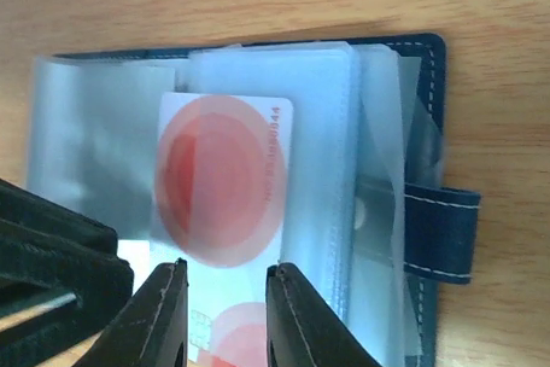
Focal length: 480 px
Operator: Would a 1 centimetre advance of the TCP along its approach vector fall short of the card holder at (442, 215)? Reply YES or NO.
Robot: YES
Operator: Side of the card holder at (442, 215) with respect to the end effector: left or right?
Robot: right
